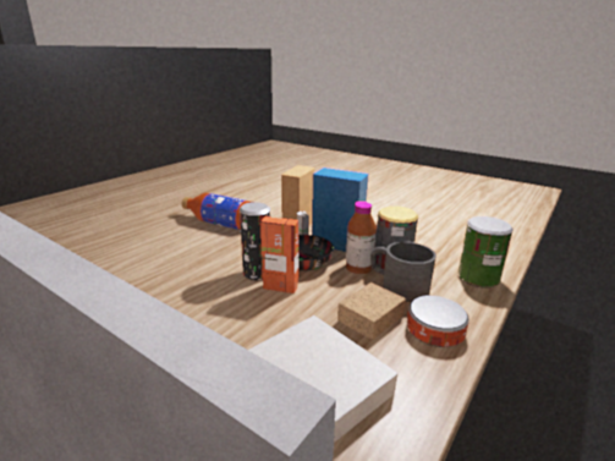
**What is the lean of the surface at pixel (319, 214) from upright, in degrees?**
0 deg

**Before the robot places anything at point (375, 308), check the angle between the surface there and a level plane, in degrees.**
0 deg

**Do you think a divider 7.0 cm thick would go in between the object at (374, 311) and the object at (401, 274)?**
Nope

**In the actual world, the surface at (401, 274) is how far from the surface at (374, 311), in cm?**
9.7 cm

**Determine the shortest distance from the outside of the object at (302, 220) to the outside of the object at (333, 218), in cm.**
1.4 cm

